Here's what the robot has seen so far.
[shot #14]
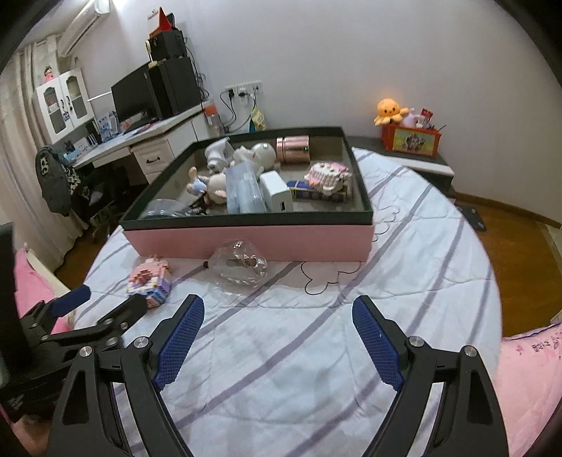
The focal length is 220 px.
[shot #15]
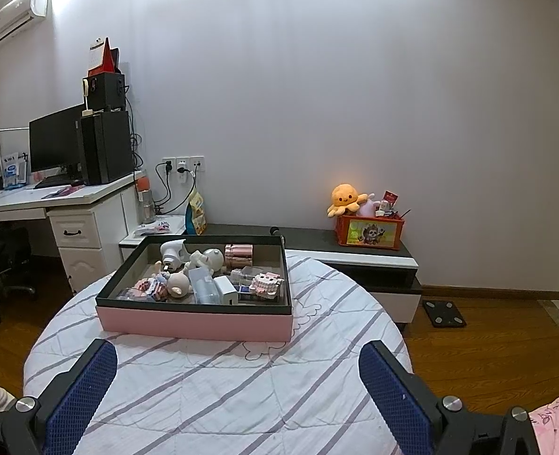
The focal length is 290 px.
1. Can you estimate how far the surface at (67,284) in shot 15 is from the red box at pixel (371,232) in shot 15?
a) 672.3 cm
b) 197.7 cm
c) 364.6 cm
b) 197.7 cm
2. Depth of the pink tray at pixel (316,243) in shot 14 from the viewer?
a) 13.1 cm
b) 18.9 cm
b) 18.9 cm
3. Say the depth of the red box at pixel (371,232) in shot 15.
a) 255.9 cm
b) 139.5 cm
b) 139.5 cm
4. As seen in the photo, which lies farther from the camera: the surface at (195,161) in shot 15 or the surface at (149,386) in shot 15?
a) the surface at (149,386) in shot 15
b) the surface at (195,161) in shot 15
b) the surface at (195,161) in shot 15
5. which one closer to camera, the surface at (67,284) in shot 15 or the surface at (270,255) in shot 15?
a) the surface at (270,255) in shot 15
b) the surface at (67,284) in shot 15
a) the surface at (270,255) in shot 15
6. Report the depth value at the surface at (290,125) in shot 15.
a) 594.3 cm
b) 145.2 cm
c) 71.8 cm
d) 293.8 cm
b) 145.2 cm
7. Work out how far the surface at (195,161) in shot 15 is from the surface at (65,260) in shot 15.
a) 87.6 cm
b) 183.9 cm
a) 87.6 cm
